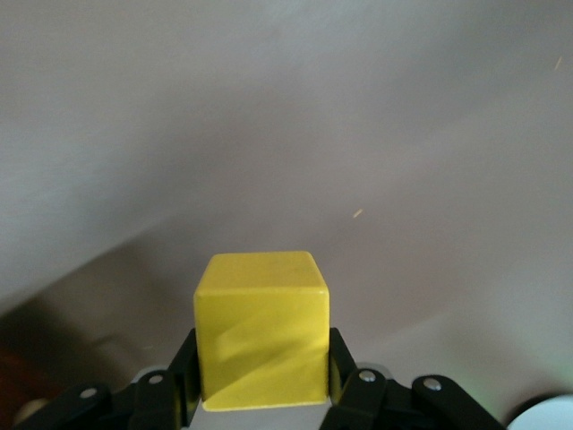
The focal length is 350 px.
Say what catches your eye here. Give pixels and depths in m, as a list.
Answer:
- yellow block (261, 329): 0.121 m

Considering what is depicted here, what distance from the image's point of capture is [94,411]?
10.3 centimetres

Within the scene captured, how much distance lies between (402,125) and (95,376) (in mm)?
496

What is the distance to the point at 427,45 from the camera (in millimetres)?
329

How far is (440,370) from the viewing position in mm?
511

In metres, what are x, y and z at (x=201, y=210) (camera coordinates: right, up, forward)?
(-0.095, 0.006, 0.378)

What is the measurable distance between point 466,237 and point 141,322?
1.359 feet

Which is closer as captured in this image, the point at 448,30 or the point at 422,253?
the point at 448,30

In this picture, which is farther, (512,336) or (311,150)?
(512,336)

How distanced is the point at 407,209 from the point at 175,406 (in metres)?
0.34

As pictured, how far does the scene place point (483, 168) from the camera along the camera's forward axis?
38.5 cm

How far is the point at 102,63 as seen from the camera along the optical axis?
0.31 meters

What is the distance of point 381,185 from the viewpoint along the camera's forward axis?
0.38 m

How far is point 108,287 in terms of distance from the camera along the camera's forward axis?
0.41m

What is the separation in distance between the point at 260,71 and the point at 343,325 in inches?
12.89

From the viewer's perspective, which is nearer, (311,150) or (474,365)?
(311,150)

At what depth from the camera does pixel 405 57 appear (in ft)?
1.09

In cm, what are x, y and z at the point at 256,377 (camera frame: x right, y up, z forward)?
(-1.2, -5.8, 12.4)
